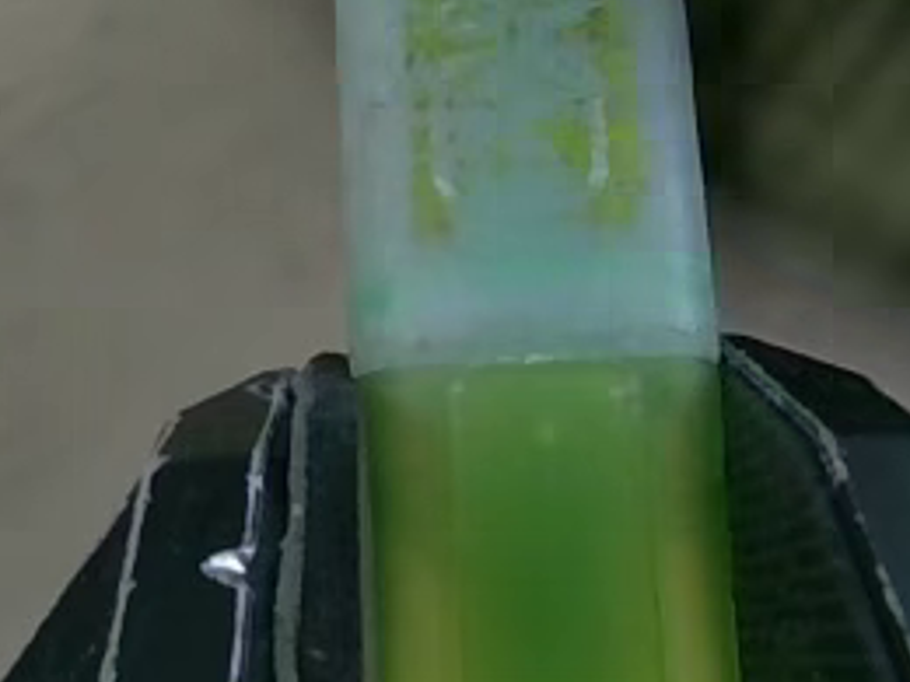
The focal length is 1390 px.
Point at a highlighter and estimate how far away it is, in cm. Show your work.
Position in the image: (519, 40)
Opposite edges: (346, 176), (702, 146)
Size in pixels = √((702 − 346)² + (176 − 146)²) = 357 px
Actual size ≈ 2.4 cm
Distance = focal length × actual size / size in pixels = 1390 × 2.4 / 357 = 9.3 cm
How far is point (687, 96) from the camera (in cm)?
9.6
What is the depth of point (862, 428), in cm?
7.6
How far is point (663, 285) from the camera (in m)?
0.09
